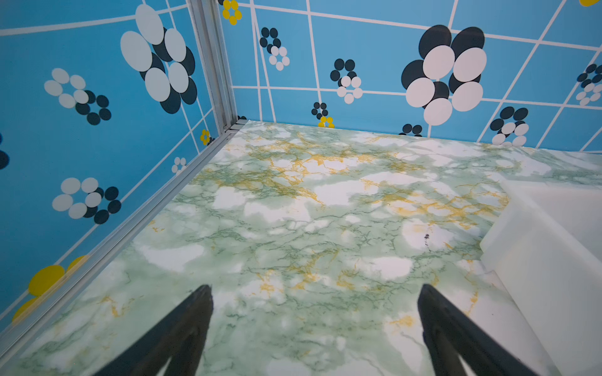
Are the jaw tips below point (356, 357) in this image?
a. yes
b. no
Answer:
b. no
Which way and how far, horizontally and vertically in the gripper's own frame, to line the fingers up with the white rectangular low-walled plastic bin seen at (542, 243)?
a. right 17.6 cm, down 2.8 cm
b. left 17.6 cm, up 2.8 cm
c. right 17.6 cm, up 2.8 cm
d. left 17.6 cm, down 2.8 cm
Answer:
a. right 17.6 cm, down 2.8 cm
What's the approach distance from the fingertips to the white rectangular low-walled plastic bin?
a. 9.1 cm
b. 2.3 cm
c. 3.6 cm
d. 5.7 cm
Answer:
d. 5.7 cm
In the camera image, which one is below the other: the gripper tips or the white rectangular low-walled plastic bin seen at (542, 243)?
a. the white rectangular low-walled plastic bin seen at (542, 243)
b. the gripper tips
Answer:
b. the gripper tips
